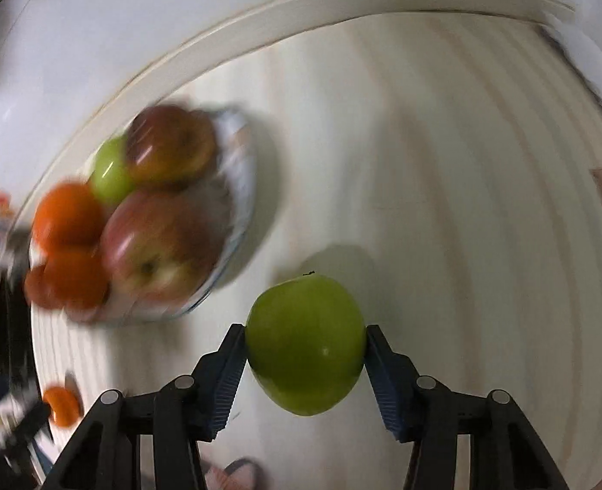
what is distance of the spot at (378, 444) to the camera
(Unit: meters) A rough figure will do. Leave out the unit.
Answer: 0.12
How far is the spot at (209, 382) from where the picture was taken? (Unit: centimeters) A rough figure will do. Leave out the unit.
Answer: 7
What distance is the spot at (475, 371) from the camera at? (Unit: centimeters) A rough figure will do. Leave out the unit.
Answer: 11
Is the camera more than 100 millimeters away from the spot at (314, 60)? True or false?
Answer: True.
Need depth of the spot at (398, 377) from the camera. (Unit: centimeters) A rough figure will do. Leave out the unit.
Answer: 7
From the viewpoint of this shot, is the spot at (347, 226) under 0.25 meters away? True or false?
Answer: True.
